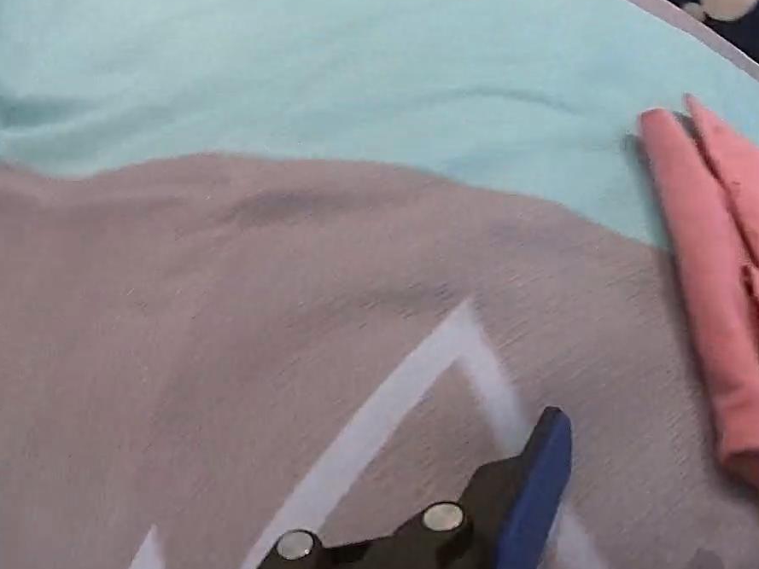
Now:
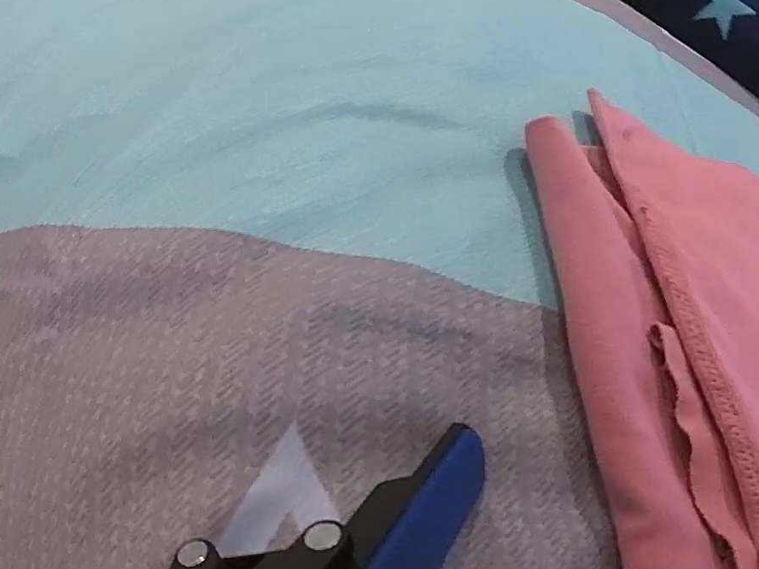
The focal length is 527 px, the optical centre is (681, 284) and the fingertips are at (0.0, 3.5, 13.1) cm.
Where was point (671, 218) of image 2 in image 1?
[756, 193]
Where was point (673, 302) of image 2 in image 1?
out of view
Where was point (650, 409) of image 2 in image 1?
[742, 321]
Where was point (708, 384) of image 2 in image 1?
out of view
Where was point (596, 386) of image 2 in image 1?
[700, 299]
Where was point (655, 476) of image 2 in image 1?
[747, 364]
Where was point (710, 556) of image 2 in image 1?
out of view
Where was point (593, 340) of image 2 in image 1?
[698, 268]
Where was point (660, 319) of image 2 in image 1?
[749, 262]
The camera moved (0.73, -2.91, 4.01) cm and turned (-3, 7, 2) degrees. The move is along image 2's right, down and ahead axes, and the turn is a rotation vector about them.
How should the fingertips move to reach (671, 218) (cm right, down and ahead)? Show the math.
Same point in image 1: (756, 193)
Lens distortion: small
With the camera's turn undone = (756, 193) rotated by (3, -7, -2) degrees = (688, 164)
Shift in y = 164 - 218 = -54 px
Pixels from centre = 164 - 284 = -120 px
Depth = (focal length · move down - pixels from centre · move ahead) / shift = (527 · (-2.91) - (-120) · 4.01) / (-54) = (-1533.57 - (-481.2)) / (-54) = -1052.37 / (-54) = 19.5 cm
Right of the camera = (x - centre x) · depth / focal length = (671 - 681) · 19.5 / 527 = -0.4 cm
Down from the camera = (y - centre y) · depth / focal length = (218 - 284) · 19.5 / 527 = -2.4 cm
From the fingertips = (right, down, depth) - fingertips = (-0.4, -2.4, 19.5) - (0.0, 3.5, 13.1) = (-0.4, -5.9, 6.4) cm
Is that point where the fingertips would close? no
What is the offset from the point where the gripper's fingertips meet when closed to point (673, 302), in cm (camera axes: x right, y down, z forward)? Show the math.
Same point in image 1: out of view, so can't triangulate
Depth by eye ≈ 15.8 cm
Right of the camera = (x - centre x) · depth / focal length = (673 - 681) · 15.8 / 527 = -0.2 cm
Down from the camera = (y - centre y) · depth / focal length = (302 - 284) · 15.8 / 527 = 0.5 cm
From the fingertips = (right, down, depth) - fingertips = (-0.2, 0.5, 15.8) - (0.0, 3.5, 13.1) = (-0.2, -3.0, 2.7) cm
Is that point where the fingertips would close? no
